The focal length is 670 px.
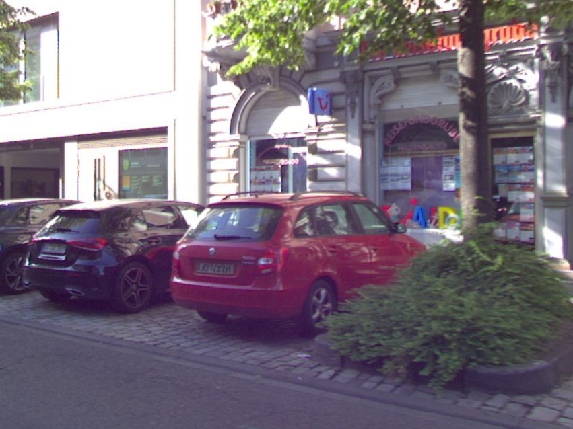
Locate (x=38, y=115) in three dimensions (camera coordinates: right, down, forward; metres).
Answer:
(-7.29, -2.81, 18.83)

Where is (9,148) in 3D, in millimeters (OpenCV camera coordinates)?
(-9209, -2096, 21255)

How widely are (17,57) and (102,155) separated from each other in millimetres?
3896

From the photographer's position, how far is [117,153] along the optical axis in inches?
679

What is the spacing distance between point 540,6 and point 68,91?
13.7 metres

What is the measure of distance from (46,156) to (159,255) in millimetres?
18976

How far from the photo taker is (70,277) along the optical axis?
8004mm

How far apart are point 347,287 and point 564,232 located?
5.35 m

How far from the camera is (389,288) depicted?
739cm

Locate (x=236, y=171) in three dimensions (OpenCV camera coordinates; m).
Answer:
(-1.15, -0.95, 15.11)

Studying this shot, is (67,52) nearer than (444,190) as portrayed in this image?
No

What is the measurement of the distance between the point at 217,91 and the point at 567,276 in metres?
10.2

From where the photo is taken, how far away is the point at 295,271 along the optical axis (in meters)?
6.83

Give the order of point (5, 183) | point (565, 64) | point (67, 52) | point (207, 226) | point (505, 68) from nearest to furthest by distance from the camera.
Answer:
point (207, 226), point (565, 64), point (505, 68), point (67, 52), point (5, 183)

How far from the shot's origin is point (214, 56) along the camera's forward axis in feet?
47.2

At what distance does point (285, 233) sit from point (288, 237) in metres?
0.05

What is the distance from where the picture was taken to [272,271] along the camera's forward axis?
665 centimetres

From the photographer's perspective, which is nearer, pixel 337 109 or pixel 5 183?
pixel 337 109

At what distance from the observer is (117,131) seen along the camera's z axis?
670 inches

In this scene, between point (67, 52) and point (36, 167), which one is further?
point (36, 167)

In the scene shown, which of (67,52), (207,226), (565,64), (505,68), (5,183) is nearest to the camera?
(207,226)

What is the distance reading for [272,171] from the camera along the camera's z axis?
15039 millimetres

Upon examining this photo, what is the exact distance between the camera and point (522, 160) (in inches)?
484
